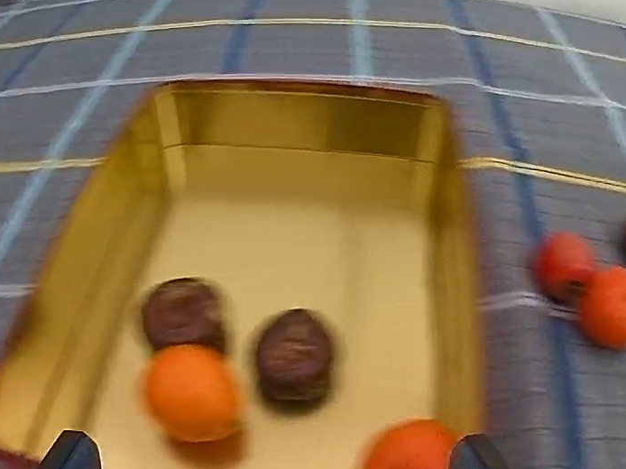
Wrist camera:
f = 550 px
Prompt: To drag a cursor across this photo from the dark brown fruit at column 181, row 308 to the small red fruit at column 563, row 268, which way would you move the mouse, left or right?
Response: Right.

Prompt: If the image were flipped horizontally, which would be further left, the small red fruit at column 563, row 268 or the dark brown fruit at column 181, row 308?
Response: The small red fruit.

